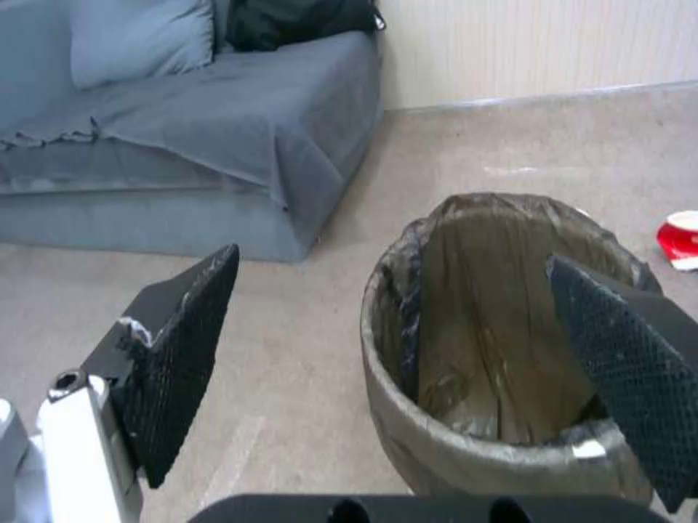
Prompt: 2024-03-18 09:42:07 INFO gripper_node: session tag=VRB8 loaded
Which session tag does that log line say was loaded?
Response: The session tag loaded was VRB8.

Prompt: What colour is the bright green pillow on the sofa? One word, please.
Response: Grey

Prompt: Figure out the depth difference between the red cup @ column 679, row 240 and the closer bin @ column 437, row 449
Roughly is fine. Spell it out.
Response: Thirty-four centimetres

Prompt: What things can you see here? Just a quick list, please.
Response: Sofa, pillow, lined bin, gripper fingers, red-and-white object

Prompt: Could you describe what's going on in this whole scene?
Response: A gripper with dark, textured fingers is held above a round bin lined with a plastic bag. Behind it, a grey-blue sofa with a pillow stands against a pale wall, and a red and white object lies on the beige floor at the right.

